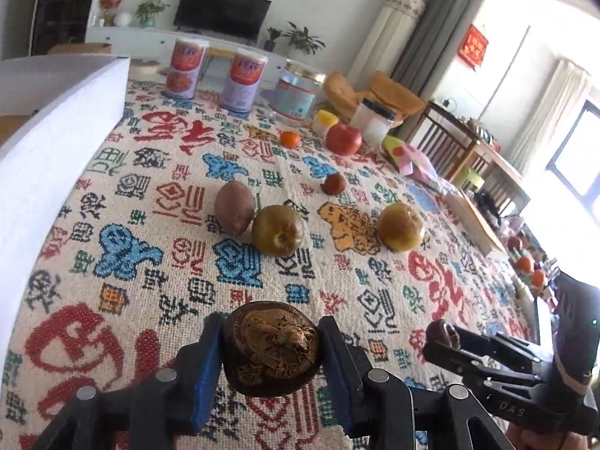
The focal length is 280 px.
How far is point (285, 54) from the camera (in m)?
2.335
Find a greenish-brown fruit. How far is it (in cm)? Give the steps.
Pixel: (277, 229)
Edge pixels: (251, 230), (304, 230)
Apparent size = 304 - 251 = 53 px
True size: about 4.8 cm
Depth = focal length * true size / apparent size = 280 * 4.8 / 53 = 25.4 cm
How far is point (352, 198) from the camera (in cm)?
41.0
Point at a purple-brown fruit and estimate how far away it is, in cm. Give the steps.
Pixel: (234, 206)
Edge pixels: (218, 224), (251, 191)
Apparent size = sqrt((251 - 218)^2 + (224 - 191)^2) = 47 px
True size: about 4.5 cm
Depth = focal length * true size / apparent size = 280 * 4.5 / 47 = 26.8 cm
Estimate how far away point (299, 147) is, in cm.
46.5
